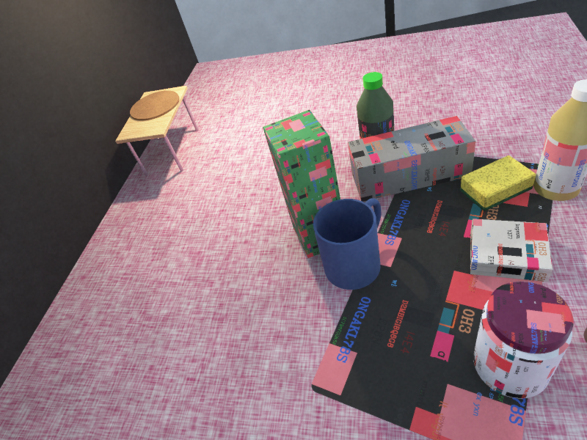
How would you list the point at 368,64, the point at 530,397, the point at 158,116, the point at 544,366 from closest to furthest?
1. the point at 544,366
2. the point at 530,397
3. the point at 158,116
4. the point at 368,64

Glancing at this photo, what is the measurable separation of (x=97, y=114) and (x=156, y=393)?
53.4 cm

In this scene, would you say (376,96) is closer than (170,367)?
No

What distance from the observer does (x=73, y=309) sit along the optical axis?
0.662 metres

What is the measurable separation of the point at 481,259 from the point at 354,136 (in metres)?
0.372

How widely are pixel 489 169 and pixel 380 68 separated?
0.442m

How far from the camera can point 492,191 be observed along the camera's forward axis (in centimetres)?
61.0

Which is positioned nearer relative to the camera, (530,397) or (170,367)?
(530,397)

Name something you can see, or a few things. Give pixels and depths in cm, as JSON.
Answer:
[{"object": "box", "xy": [412, 158], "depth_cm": 64.0}]

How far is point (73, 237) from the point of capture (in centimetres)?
72.9

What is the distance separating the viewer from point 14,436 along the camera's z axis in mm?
535

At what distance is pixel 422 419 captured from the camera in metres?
0.452

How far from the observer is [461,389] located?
18.29 inches

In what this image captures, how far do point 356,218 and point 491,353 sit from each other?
0.796 ft

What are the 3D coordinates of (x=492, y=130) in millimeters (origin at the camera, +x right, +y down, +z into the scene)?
(352, -159, 750)

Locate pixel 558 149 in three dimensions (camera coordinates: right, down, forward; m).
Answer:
(0.350, -0.094, 0.561)

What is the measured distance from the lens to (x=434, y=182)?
2.237 ft

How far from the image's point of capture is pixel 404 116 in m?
0.830
